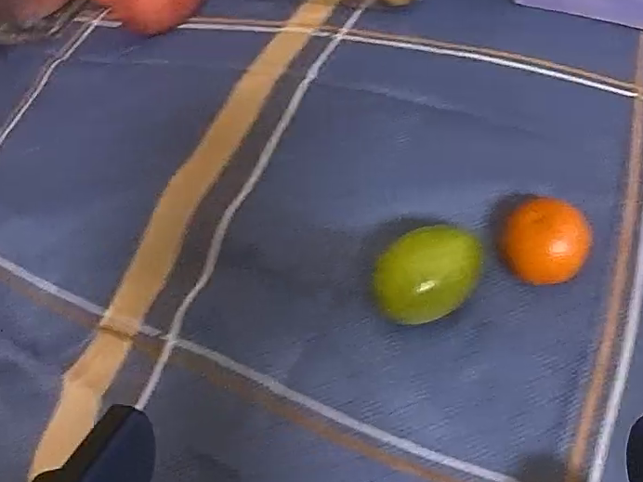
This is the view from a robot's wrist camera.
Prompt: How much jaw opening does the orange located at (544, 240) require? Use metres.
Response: 0.039m

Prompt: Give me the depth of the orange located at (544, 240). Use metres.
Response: 0.236m

